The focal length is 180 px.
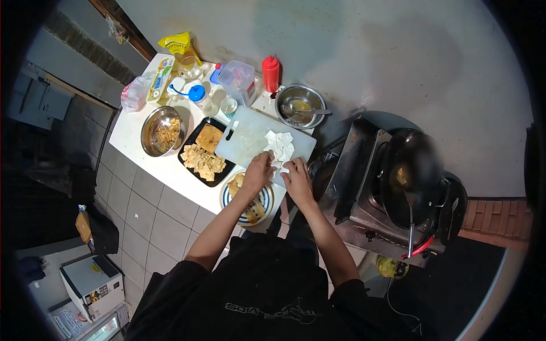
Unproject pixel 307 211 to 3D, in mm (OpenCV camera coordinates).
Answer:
(99, 114, 449)

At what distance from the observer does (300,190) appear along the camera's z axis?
0.48m

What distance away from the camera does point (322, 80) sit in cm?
55.1

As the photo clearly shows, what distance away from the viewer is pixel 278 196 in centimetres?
65.1

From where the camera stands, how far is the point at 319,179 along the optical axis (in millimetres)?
1092

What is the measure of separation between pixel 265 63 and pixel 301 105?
0.23 meters

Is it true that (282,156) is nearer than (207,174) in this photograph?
Yes

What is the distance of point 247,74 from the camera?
0.55 meters

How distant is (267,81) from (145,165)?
653 mm

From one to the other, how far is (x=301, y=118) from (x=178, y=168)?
0.54 meters

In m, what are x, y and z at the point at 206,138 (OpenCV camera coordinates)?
(-0.251, -0.119, 0.650)

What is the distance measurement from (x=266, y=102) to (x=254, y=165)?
1.048 ft

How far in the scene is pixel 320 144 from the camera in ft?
3.89

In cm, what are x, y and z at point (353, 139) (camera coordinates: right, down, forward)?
(33.3, -11.7, 64.3)

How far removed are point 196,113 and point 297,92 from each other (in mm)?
430

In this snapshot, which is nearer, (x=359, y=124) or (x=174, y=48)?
(x=174, y=48)

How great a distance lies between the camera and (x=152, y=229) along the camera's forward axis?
1.31m

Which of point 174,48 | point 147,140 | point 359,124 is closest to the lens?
point 174,48

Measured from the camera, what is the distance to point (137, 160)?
658mm

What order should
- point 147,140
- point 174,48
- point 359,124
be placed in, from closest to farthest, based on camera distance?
point 174,48 < point 147,140 < point 359,124

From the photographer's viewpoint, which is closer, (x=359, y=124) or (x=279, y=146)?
(x=279, y=146)

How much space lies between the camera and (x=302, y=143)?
0.56 metres

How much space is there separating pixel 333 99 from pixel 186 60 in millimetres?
624
